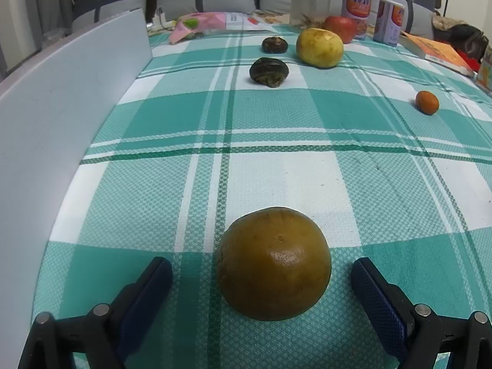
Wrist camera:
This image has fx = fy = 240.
Would a gripper entering from the right border of the photo reach the red apple sooner than one entering from the left border? Answer: yes
For a person standing where the camera is and facing the same way, which hand, left or right, is farther from the red apple? Answer: left
